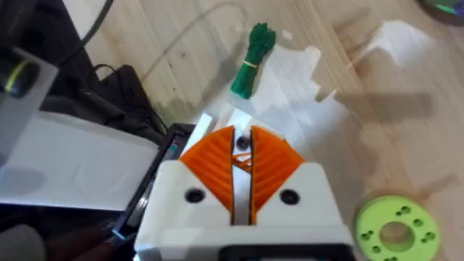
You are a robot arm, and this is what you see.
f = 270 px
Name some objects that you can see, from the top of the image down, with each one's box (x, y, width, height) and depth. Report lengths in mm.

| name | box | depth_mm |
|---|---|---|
| green zip tie bundle | [231, 23, 45, 76] | 355 |
| dark round object | [0, 47, 40, 51] | 134 |
| dark round object | [185, 188, 20, 16] | 93 |
| dark round object | [280, 189, 20, 16] | 92 |
| lime green round disc | [355, 196, 86, 65] | 313 |

